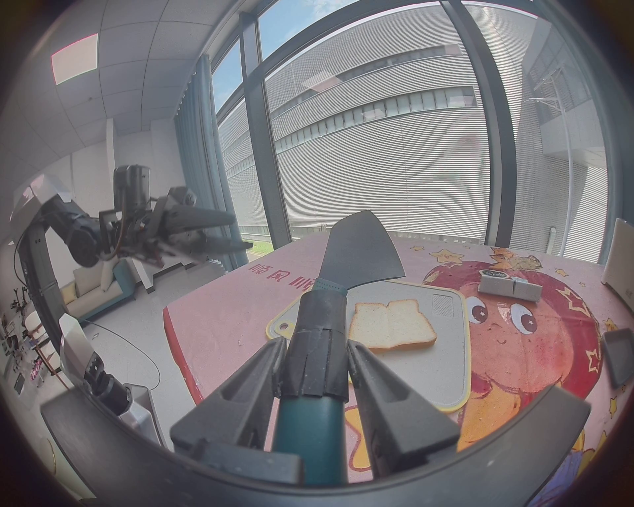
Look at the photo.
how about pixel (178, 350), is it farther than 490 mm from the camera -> no
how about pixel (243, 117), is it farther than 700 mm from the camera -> yes
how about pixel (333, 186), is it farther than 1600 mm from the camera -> no
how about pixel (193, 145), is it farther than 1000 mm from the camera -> yes
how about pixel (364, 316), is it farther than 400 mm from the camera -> no
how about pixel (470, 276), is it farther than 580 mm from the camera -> no
